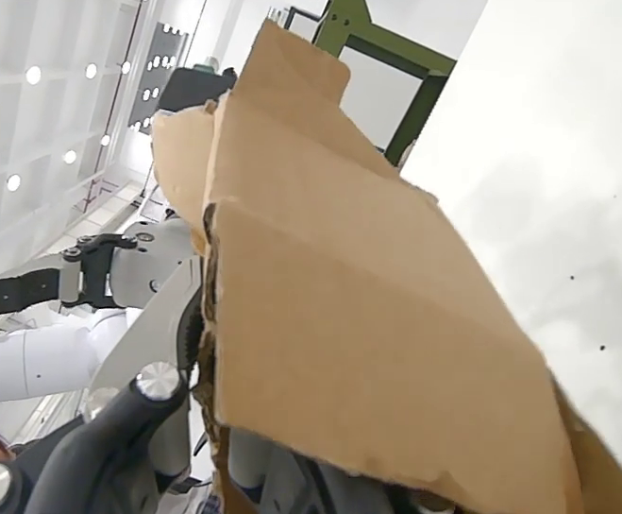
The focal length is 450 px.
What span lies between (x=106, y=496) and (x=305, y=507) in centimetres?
3.2

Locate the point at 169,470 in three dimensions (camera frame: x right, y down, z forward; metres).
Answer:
(-0.027, 0.040, 0.082)

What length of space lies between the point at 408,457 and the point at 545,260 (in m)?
0.293

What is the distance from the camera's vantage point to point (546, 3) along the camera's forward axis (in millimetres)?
440

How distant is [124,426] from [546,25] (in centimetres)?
49.2

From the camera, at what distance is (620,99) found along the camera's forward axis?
1.026ft

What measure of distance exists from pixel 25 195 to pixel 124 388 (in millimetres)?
6265

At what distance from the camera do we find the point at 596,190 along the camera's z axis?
0.308m

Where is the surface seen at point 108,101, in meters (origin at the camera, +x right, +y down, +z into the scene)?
(-2.976, -2.313, 6.183)

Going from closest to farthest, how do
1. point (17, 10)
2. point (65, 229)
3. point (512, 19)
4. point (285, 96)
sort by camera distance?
1. point (285, 96)
2. point (512, 19)
3. point (17, 10)
4. point (65, 229)

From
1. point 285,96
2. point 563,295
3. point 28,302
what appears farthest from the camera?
point 563,295

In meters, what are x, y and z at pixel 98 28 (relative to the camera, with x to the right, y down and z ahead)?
(-2.741, -2.993, 5.384)

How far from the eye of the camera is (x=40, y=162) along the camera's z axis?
17.132ft

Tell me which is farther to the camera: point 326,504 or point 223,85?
point 223,85

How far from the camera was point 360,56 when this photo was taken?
3.590ft

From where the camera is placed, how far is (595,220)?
301 mm

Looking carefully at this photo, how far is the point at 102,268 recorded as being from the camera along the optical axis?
0.785 ft

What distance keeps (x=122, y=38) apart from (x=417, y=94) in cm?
626.7

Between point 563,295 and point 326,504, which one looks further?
point 563,295

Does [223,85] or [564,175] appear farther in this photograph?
[564,175]

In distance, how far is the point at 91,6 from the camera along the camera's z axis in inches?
199.01

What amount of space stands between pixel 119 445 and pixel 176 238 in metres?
0.203

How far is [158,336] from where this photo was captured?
93 millimetres
